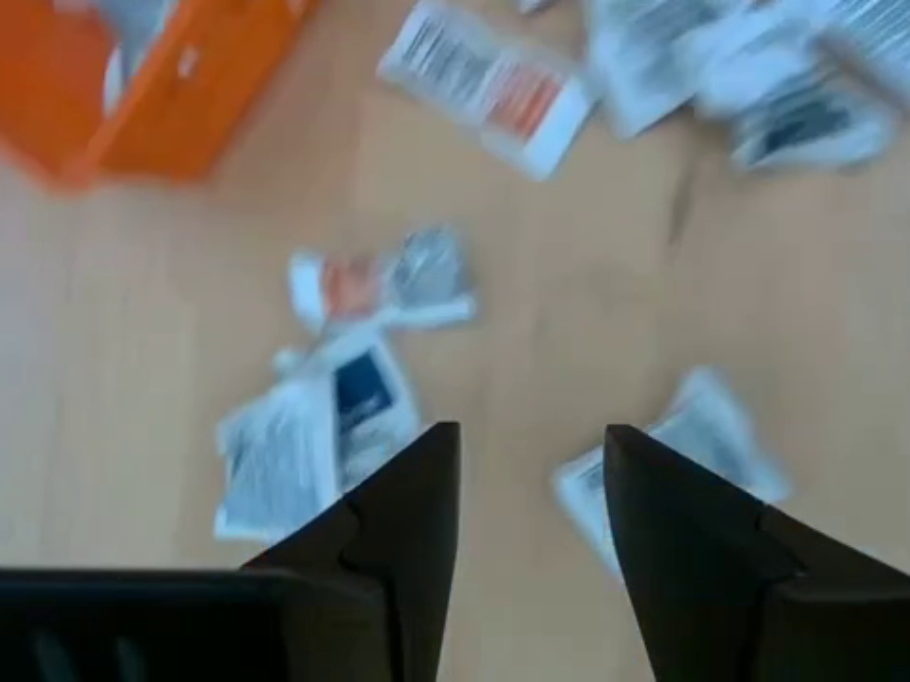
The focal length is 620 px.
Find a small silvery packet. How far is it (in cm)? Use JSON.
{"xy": [406, 287], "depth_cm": 18.1}
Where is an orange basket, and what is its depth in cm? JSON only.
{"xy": [6, 57], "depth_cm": 19.3}
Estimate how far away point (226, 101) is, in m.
0.18
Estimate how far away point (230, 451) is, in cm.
18.7
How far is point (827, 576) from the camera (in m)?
0.06
